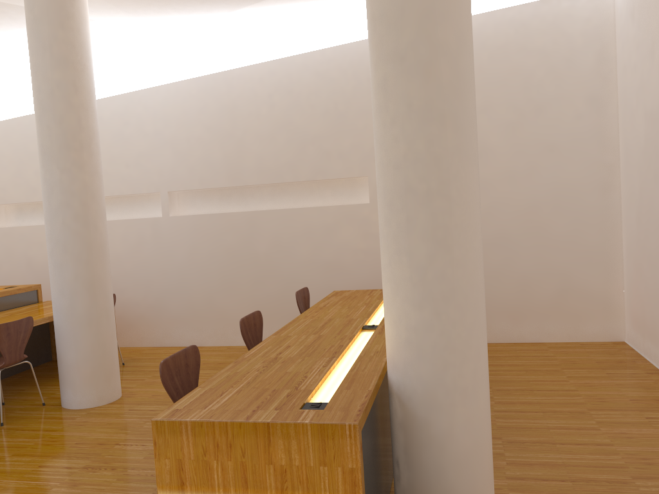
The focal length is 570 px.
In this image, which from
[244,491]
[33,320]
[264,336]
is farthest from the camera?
[264,336]

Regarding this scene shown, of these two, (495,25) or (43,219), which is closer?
(495,25)

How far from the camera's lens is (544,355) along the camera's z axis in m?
4.82

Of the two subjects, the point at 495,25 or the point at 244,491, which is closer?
the point at 244,491

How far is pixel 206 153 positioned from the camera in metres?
5.83

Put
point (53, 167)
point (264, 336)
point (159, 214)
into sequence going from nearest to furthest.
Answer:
1. point (53, 167)
2. point (264, 336)
3. point (159, 214)

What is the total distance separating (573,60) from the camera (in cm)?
502

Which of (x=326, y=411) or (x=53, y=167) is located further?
(x=53, y=167)

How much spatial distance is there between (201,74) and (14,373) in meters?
3.42

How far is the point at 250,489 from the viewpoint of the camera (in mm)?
1995

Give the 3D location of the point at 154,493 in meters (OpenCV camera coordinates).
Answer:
(-0.85, 1.20, 2.78)

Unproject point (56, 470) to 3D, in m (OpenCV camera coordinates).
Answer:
(-1.50, 1.23, 3.13)

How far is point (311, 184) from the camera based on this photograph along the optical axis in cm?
584

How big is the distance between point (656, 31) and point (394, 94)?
2.82 metres

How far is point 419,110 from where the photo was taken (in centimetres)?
219

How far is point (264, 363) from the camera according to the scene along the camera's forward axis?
275cm

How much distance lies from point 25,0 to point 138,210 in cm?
261

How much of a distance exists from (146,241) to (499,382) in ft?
12.6

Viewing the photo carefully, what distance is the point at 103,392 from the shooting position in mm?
4227

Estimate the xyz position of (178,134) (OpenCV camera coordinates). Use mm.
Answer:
(-1556, -1158, 5884)

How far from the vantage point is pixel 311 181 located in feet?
18.7

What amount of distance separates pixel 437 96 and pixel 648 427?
2.33 metres

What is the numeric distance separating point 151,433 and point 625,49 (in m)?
4.65
